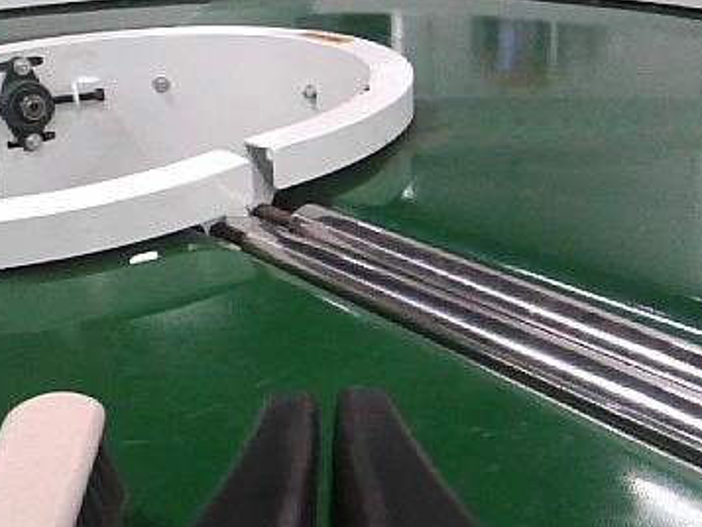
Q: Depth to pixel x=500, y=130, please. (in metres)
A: 0.835 metres
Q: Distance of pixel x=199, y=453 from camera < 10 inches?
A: no
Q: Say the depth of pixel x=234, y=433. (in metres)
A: 0.436 metres
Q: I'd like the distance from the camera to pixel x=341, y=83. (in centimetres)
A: 98.9 centimetres
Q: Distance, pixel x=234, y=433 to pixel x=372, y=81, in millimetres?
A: 488 millimetres
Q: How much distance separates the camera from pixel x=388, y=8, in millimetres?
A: 1414 millimetres
